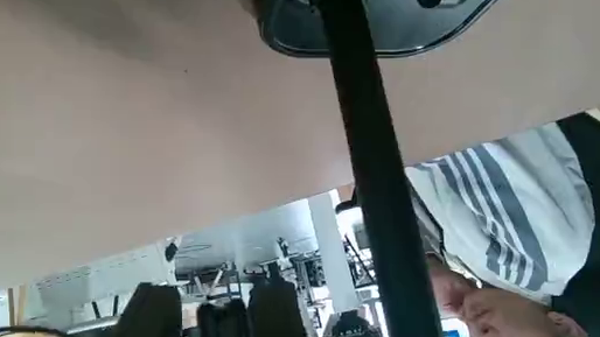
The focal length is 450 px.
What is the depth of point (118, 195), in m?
0.47
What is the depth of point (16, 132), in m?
0.31
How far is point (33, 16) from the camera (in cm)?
20.9
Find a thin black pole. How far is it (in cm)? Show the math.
Location: (384, 198)
Endpoints: (354, 179), (403, 168)
Size in pixels = √((403 - 354)² + (179 - 168)²) = 50 px
Actual size ≈ 1.9 cm
Distance from the camera = focal length · actual size / size in pixels = 450 · 1.9 / 50 = 17.1 cm
